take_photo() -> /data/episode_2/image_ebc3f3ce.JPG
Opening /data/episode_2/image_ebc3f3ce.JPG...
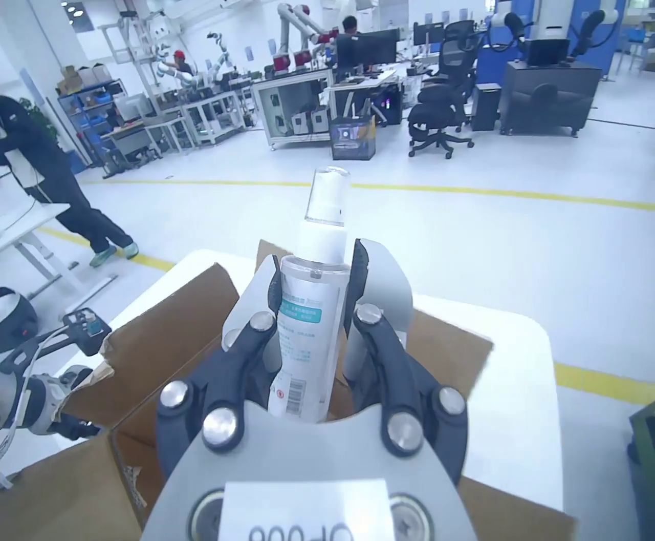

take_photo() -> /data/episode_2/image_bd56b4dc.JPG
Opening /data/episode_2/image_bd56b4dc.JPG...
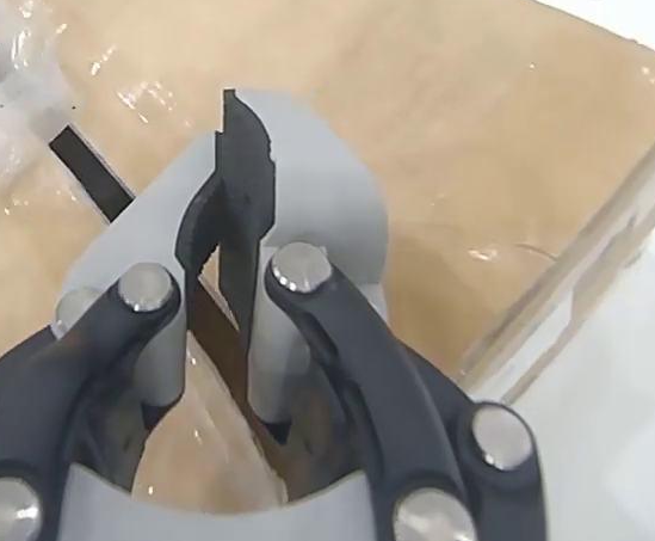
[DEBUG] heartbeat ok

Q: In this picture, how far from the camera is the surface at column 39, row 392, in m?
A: It's roughly 0.07 m from the lens.
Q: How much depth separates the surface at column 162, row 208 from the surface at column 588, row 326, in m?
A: My estimate is 0.18 m.
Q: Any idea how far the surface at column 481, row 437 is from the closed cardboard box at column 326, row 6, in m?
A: I'd say 0.14 m.
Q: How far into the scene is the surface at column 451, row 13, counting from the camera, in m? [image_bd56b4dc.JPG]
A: Maybe 0.16 m.
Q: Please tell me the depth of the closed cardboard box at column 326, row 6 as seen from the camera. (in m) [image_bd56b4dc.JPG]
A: The camera is 0.17 m from the closed cardboard box at column 326, row 6.
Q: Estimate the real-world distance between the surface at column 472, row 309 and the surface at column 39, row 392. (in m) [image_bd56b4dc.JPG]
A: 0.09 m or so.
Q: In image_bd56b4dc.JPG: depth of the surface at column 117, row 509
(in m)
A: 0.07 m from the camera.
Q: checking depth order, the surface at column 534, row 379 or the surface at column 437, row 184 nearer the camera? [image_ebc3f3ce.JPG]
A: The surface at column 534, row 379, I think.
